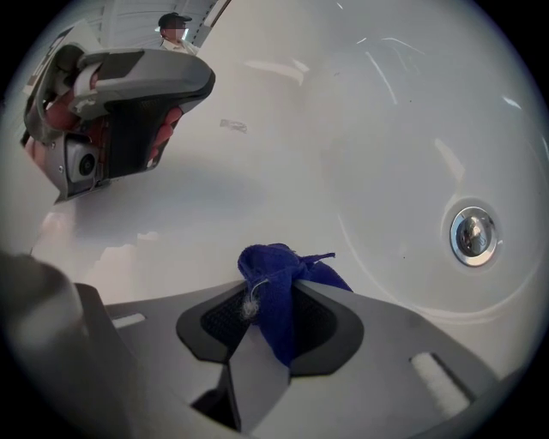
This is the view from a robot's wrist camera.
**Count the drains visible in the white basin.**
There is one drain visible.

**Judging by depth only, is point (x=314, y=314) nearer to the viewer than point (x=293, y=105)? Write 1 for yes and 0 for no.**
1

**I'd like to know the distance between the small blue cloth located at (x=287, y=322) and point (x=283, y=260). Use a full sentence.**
A straight line from the small blue cloth located at (x=287, y=322) to point (x=283, y=260) would be 5 centimeters long.

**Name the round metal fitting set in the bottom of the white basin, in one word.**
Drain

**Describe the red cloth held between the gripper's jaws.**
The cloth is blue, not red.

